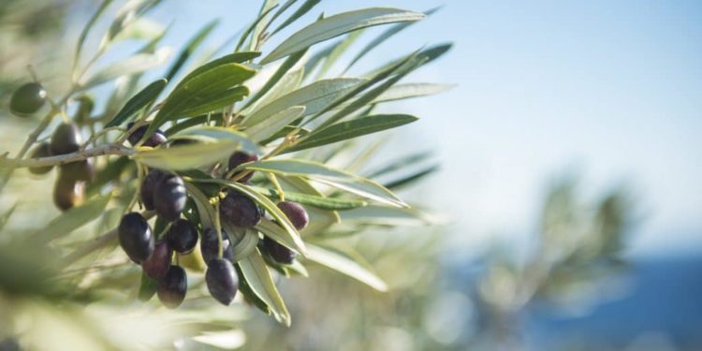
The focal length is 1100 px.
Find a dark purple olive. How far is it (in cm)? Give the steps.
Position in the image: (136, 237)
Endpoints: (128, 213), (142, 260)
Apparent span = √((142 − 128)² + (260 − 213)²) = 49 px
True span ≈ 1.8 cm
Distance from the camera = focal length × true span ÷ apparent span = 1100 × 1.8 ÷ 49 = 40.4 cm
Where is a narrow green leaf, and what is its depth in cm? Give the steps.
Position in the image: (329, 178)
Endpoints: (242, 165), (407, 206)
Apparent span = √((407 − 242)² + (206 − 165)²) = 170 px
True span ≈ 6.4 cm
Distance from the camera = focal length × true span ÷ apparent span = 1100 × 6.4 ÷ 170 = 41.4 cm
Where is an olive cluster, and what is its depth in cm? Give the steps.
Position in the image: (189, 233)
Endpoints: (120, 241), (307, 222)
Apparent span = √((307 − 120)² + (241 − 222)²) = 188 px
True span ≈ 7.2 cm
Distance from the camera = focal length × true span ÷ apparent span = 1100 × 7.2 ÷ 188 = 42.1 cm
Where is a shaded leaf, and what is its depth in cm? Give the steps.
Position in the image: (352, 130)
Endpoints: (286, 150), (416, 117)
Apparent span = √((416 − 286)² + (150 − 117)²) = 134 px
True span ≈ 5.3 cm
Distance from the camera = focal length × true span ÷ apparent span = 1100 × 5.3 ÷ 134 = 43.5 cm
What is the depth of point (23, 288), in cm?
28.4
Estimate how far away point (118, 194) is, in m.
0.543
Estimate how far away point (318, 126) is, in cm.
43.5
